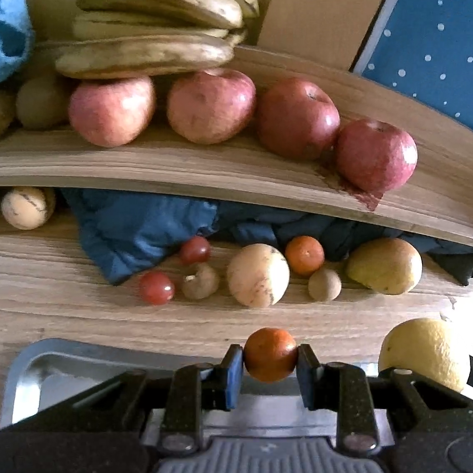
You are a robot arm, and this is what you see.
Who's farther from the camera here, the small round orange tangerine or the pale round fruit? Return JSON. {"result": "pale round fruit"}
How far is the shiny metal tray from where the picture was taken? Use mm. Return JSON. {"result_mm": 157}
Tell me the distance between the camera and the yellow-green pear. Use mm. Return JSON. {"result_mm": 249}
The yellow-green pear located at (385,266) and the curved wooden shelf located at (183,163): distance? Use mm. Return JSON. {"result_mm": 182}
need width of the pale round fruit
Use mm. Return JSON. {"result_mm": 48}
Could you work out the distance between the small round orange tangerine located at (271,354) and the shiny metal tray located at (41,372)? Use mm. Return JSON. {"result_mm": 157}
